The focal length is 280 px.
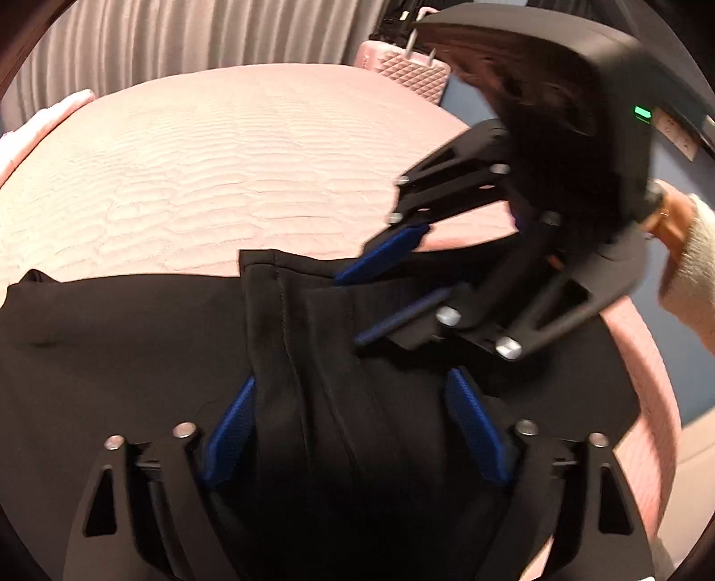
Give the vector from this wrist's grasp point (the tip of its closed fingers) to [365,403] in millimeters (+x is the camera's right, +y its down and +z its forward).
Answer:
(3, 17, 1)

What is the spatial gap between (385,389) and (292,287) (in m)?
0.077

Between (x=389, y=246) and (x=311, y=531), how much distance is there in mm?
152

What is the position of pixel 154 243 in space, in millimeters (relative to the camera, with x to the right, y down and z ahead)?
(-145, -40, 154)

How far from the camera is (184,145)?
0.770 ft

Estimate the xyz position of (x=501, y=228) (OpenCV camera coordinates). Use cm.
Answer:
(16.3, -8.2, 28.2)

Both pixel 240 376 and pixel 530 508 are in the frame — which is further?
pixel 240 376

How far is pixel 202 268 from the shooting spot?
15.4 cm

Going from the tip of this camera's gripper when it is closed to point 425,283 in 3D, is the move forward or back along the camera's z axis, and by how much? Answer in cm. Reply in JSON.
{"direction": "forward", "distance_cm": 4.4}

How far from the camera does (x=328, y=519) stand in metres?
0.095

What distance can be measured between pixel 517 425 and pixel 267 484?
0.103m

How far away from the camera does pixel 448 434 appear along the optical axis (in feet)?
0.422

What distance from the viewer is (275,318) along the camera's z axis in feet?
0.469

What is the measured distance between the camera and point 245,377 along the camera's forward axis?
124mm

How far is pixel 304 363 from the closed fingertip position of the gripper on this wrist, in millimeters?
28

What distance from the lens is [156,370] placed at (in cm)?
11.0

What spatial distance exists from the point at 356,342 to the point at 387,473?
0.070 meters

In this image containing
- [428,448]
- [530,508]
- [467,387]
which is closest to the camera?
[530,508]

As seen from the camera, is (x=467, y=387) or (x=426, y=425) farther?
(x=426, y=425)

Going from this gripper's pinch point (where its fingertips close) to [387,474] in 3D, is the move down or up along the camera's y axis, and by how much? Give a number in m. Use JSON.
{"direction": "down", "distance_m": 0.048}

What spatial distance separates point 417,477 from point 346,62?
159.3 centimetres

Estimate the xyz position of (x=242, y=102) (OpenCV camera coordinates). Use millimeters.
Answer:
(-196, -332, 347)

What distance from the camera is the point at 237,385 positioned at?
0.396 ft

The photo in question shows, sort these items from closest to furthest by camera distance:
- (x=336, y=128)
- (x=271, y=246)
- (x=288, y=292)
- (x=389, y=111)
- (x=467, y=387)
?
(x=467, y=387)
(x=288, y=292)
(x=271, y=246)
(x=336, y=128)
(x=389, y=111)

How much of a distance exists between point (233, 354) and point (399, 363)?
88 millimetres

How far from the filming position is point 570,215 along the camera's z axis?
85mm

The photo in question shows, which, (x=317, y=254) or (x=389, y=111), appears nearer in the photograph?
(x=317, y=254)
